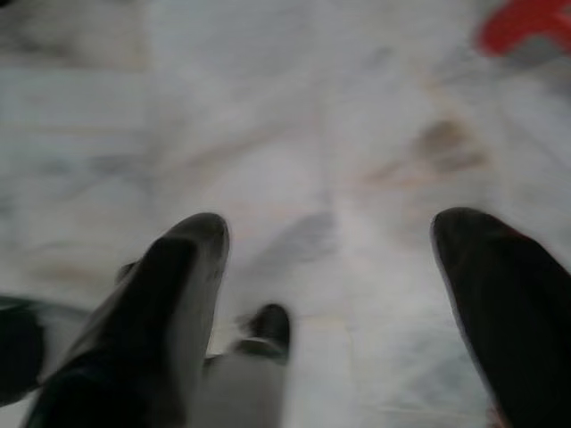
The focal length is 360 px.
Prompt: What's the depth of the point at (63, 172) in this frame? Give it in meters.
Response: 0.779

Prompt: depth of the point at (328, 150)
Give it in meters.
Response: 0.610

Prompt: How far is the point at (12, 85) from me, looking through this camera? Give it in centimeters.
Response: 80.8

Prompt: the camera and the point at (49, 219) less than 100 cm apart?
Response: yes

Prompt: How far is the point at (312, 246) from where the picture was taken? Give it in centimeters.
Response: 61.9

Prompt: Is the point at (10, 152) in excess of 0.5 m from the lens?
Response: yes

